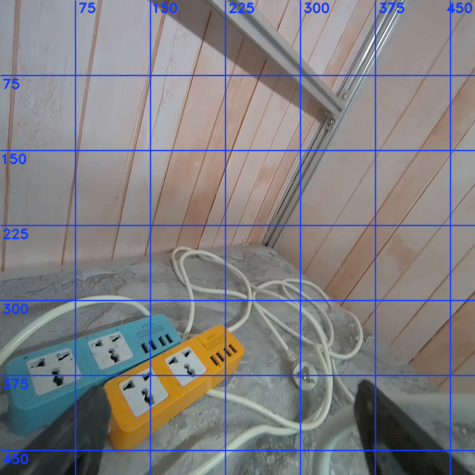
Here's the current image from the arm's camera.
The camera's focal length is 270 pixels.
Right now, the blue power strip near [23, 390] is 21 cm from the gripper tips.
